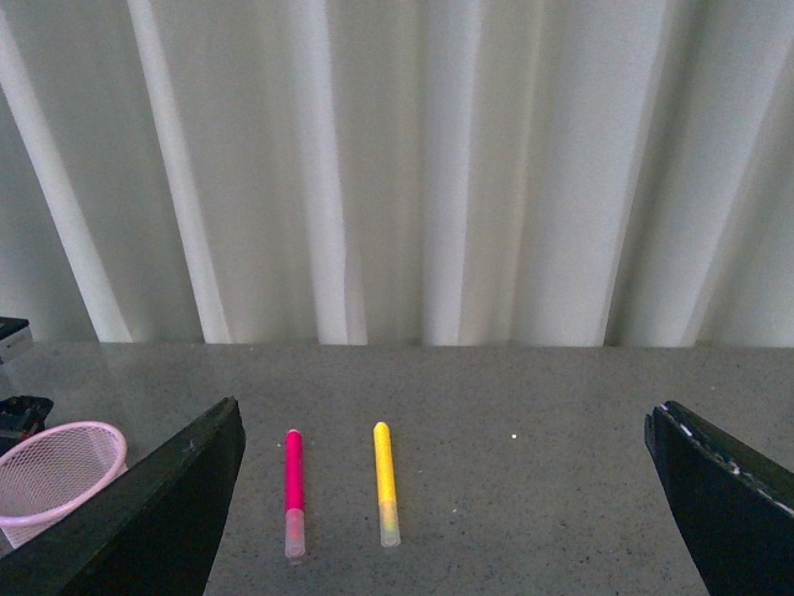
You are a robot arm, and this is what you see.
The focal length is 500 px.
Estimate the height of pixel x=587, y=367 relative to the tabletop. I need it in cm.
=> 0.0
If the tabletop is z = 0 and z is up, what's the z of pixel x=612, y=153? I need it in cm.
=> 25.1
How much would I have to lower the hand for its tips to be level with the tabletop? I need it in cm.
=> 29.0
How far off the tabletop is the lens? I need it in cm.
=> 35.6
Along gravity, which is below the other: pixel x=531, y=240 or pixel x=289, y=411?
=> pixel x=289, y=411
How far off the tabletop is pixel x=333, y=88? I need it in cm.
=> 31.8
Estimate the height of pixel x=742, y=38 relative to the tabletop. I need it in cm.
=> 35.9
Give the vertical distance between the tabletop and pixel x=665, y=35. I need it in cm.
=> 36.2
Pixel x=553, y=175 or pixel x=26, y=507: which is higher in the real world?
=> pixel x=553, y=175
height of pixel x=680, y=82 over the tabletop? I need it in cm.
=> 31.9
